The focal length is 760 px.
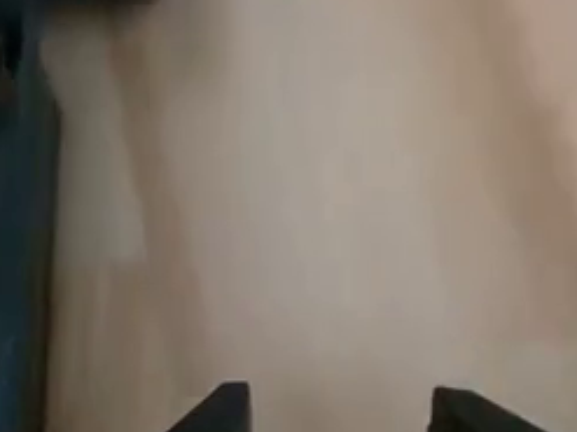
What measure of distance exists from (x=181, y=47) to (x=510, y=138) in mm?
121

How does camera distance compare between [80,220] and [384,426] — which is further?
[80,220]

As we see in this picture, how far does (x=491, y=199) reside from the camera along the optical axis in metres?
0.252

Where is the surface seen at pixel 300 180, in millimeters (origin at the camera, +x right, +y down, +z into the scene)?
(4, -11, 261)

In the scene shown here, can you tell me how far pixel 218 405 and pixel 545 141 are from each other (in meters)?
0.192

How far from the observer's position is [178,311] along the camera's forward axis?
25.5 centimetres

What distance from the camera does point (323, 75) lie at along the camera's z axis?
0.270 metres

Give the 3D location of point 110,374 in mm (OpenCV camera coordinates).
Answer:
(-60, 54, 253)

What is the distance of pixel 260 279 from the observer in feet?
0.836

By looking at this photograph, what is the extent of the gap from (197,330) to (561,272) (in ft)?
0.396

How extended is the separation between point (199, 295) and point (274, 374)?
3.7 cm

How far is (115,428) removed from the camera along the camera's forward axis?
0.248 m

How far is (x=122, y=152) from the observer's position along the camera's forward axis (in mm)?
272

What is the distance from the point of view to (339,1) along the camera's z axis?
0.276 m

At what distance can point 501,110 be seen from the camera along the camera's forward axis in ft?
0.849

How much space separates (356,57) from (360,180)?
45 millimetres

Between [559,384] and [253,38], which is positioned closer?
[559,384]

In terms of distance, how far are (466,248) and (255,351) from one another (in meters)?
0.077

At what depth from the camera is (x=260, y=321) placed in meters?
0.251

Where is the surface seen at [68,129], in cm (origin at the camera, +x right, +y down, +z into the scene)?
(-8.0, -3.1, 27.7)
